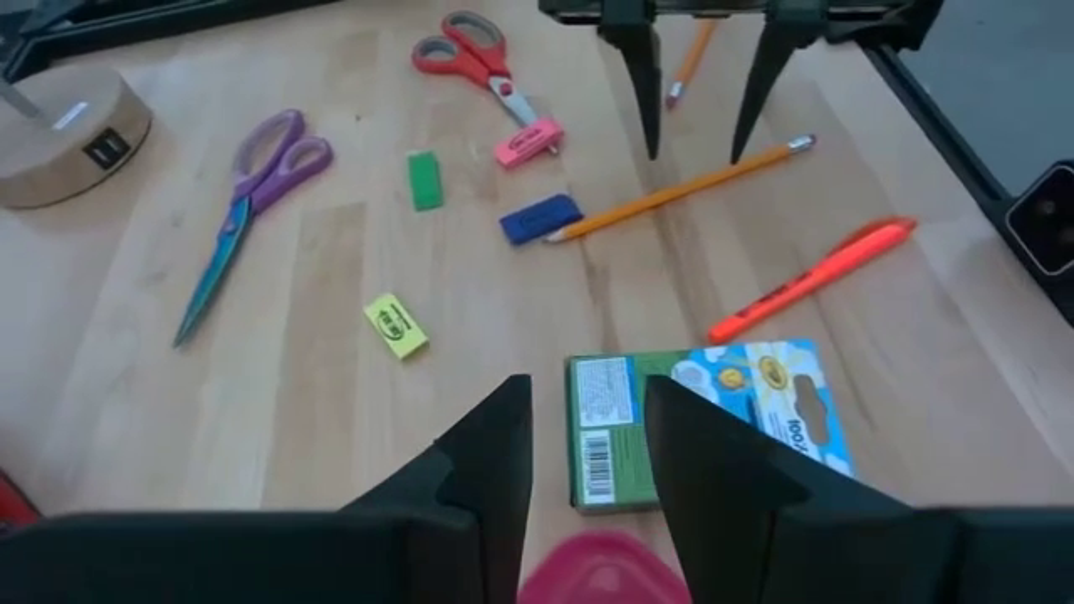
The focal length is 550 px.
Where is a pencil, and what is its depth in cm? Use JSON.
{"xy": [777, 153], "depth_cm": 34.9}
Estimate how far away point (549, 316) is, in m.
0.312
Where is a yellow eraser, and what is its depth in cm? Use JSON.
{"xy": [400, 333], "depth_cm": 31.2}
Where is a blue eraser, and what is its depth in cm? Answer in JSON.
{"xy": [554, 212], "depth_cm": 34.4}
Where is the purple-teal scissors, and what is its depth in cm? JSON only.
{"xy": [299, 160], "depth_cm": 41.0}
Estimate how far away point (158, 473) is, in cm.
29.3
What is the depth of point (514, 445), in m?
0.079
